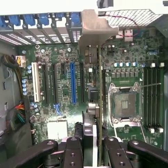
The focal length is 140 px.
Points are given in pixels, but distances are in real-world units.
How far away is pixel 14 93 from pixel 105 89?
19.5 centimetres

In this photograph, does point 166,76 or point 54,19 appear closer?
point 54,19

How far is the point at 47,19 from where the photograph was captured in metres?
0.18

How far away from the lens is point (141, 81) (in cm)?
31.3

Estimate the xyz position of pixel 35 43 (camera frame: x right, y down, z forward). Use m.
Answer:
(-0.100, -0.084, 0.284)

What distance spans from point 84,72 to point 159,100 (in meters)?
0.18

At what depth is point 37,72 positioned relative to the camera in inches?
11.74

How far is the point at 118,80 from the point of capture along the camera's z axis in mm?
312

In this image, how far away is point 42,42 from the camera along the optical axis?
28.1cm

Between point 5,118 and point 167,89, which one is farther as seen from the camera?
point 167,89

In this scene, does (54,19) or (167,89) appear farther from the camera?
(167,89)

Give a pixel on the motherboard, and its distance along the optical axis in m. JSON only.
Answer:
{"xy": [62, 84], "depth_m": 0.310}

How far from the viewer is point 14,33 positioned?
0.685 ft

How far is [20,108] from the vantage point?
0.28 metres

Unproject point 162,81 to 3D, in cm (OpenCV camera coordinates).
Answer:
(18.0, -0.6, 31.4)

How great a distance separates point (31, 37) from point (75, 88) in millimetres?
137

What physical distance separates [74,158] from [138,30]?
28.7 cm

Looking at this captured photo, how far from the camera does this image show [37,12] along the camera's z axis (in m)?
0.15
